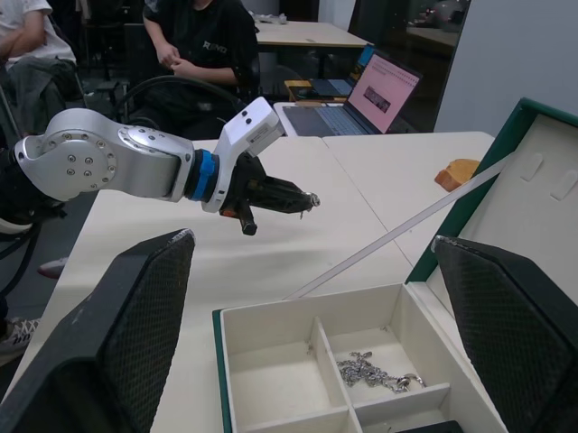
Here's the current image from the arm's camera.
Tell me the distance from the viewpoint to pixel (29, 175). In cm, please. 26cm
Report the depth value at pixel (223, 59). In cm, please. 133cm
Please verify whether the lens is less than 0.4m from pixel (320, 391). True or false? true
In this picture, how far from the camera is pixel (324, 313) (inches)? 12in
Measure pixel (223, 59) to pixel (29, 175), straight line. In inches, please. 48in
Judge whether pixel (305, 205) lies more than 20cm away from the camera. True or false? true
